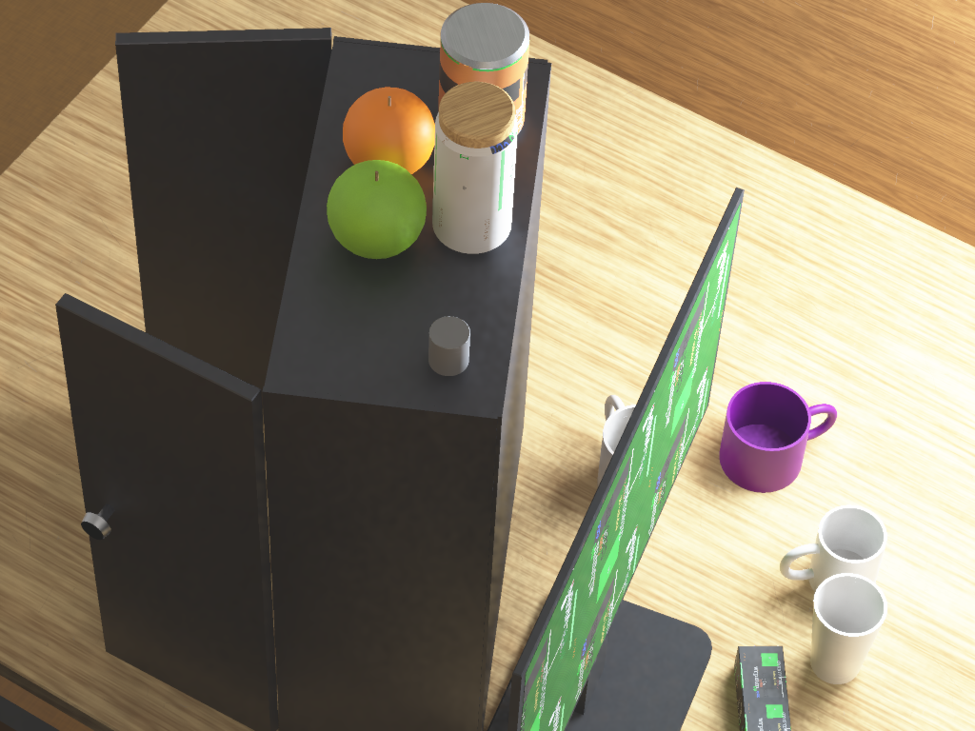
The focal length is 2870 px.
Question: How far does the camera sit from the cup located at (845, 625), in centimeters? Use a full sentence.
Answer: Relative to the camera, the cup located at (845, 625) sits at a depth of 280 centimetres.

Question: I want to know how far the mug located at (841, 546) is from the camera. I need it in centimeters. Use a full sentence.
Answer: The distance from the camera to the mug located at (841, 546) is 288 centimetres.

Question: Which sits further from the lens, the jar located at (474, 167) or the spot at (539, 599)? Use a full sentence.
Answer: Between the jar located at (474, 167) and the spot at (539, 599), the one that lies farther from the camera is the spot at (539, 599).

